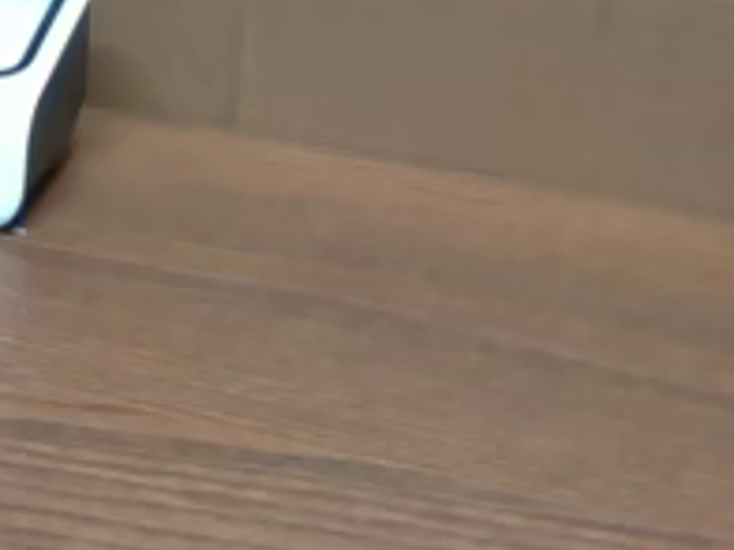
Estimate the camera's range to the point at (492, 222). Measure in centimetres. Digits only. 58.5
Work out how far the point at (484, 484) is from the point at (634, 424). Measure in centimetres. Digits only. 7.3
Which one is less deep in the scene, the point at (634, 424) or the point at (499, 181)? point at (634, 424)
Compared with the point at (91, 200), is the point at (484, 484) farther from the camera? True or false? false
